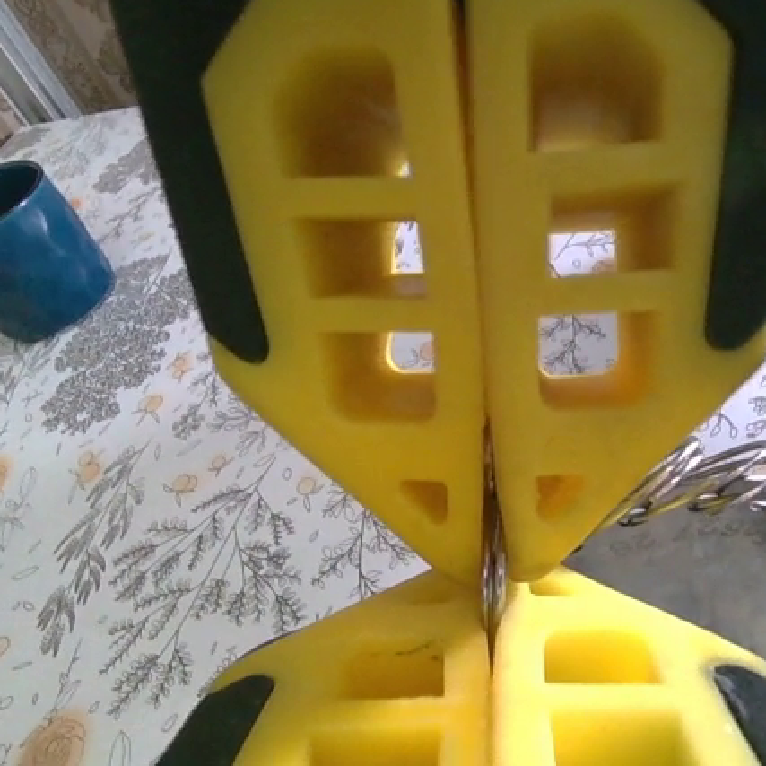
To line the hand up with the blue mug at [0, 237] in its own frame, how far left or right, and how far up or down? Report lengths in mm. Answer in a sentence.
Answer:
In the tool frame, pointing the fingers straight at the blue mug at [0, 237] calls for a shift of 281 mm to the left and 52 mm down.
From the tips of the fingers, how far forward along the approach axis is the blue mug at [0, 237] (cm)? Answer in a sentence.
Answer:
In the pointing direction, the distance still to close between the jaws and the blue mug at [0, 237] is 31.6 cm.
